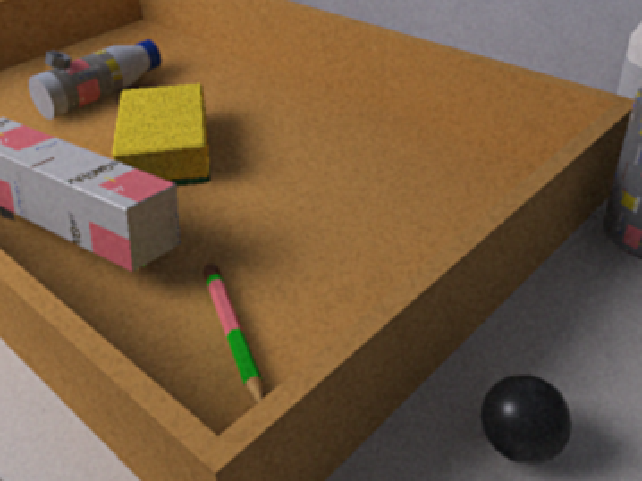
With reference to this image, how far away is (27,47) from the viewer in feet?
2.49

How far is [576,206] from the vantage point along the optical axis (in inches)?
19.52

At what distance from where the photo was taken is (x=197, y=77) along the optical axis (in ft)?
2.37

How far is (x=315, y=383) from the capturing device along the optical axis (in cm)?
31.2

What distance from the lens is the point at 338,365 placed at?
1.052 feet

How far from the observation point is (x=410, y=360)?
0.38 meters

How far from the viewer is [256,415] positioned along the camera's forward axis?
299 millimetres

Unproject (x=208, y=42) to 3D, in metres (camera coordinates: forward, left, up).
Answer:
(0.791, 0.128, 0.226)

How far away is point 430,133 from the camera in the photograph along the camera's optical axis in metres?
0.62

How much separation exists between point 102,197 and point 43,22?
426mm

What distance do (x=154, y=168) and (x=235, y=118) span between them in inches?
4.99

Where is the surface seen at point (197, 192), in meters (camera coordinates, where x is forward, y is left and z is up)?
(0.556, 0.098, 0.038)

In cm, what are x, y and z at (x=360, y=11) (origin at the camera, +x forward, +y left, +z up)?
(89.1, -5.0, 29.1)

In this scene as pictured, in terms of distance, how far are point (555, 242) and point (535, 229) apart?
49 millimetres

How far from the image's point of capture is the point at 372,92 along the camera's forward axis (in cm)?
66.0
